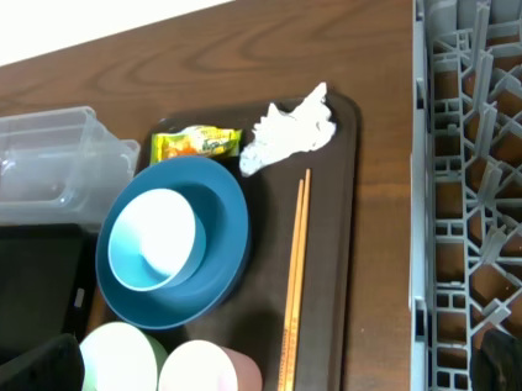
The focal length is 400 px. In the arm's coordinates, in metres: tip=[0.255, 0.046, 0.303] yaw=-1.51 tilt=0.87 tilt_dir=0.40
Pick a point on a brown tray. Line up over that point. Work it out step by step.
Brown tray: pixel (243, 325)
Where the gripper would land: (399, 375)
Gap right in the image ≈ -0.157 m
Gap up in the image ≈ 0.052 m
Image right, in the arm's axes = (cos(yaw), sin(yaw)) = (cos(-1.51), sin(-1.51)) = (0.061, -0.998)
Image up, in the arm's axes = (-sin(yaw), cos(yaw)) = (0.998, 0.061)
Move = gap right × image right + gap up × image up = -0.157 × (0.061, -0.998) + 0.052 × (0.998, 0.061) = (0.042, 0.160) m
New position = tip + move = (0.255, 0.046) + (0.042, 0.160) = (0.297, 0.206) m
Distance to move = √(0.042² + 0.160²) = 0.165 m
Lined up to begin with (within 0.02 m)? 0.165 ≥ 0.02, so no
